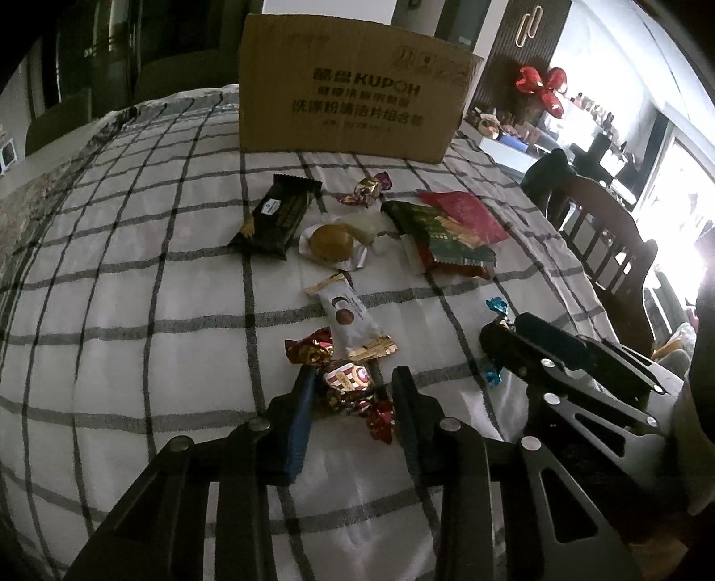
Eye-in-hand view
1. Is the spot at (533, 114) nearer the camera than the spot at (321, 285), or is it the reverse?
spot at (321, 285)
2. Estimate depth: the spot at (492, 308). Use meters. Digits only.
0.160
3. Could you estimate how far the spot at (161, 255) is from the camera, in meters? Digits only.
0.148
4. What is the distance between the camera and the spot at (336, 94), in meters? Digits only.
0.198
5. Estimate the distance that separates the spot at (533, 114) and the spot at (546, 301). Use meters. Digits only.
2.725
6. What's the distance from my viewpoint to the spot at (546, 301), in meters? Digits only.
0.189
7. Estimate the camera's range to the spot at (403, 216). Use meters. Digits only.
0.187
